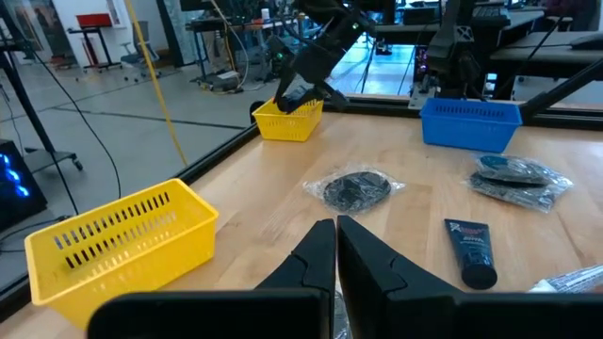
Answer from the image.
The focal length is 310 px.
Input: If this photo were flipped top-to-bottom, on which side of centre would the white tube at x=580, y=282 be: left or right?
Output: Right.
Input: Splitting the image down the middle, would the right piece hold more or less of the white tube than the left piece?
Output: More.
